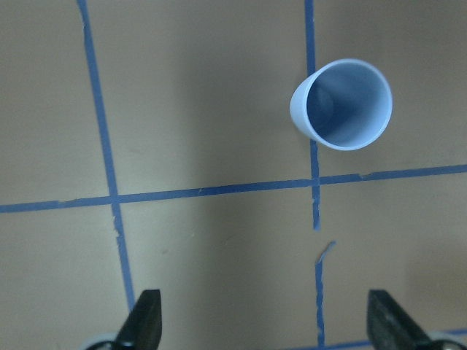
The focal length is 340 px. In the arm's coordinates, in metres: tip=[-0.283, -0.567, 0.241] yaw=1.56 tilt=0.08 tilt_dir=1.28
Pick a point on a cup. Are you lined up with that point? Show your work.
Cup: pixel (341, 106)
Where the gripper would land: (231, 196)
Error right in the image: about 0.124 m
Error up in the image: about 0.103 m
Image right, in the arm's axes = (cos(yaw), sin(yaw)) = (cos(1.56), sin(1.56)) = (0.011, 1.000)
Image up, in the arm's axes = (-sin(yaw), cos(yaw)) = (-1.000, 0.011)
Move = error right * image right + error up * image up = 0.124 * (0.011, 1.000) + 0.103 * (-1.000, 0.011) = (-0.102, 0.125) m
Target = tip + move = (-0.283, -0.567) + (-0.102, 0.125) = (-0.385, -0.442) m
Length of the move = sqrt((-0.102)^2 + 0.125^2) = 0.161 m
Lined up (within 0.02 m)? 0.161 >= 0.02, so no
